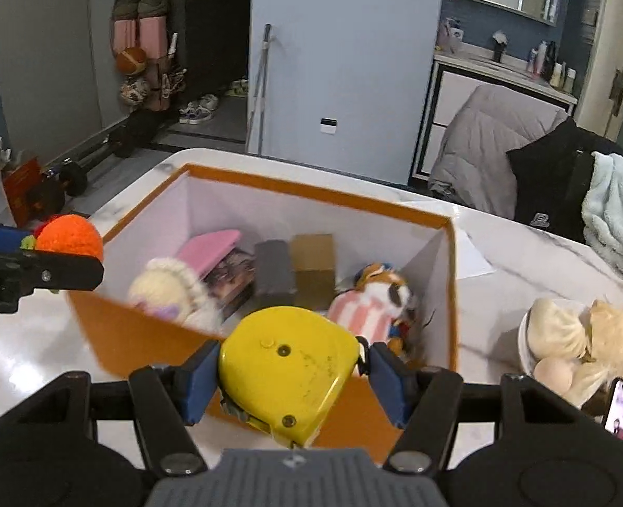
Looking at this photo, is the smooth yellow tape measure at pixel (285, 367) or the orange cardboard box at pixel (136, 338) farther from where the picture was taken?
the orange cardboard box
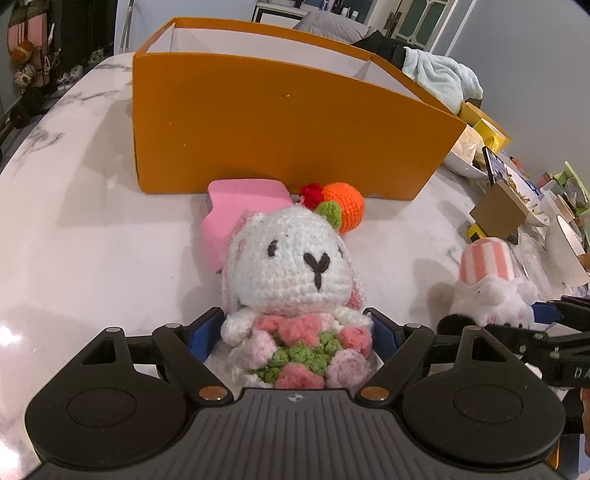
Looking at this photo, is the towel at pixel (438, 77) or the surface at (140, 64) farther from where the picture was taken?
the towel at pixel (438, 77)
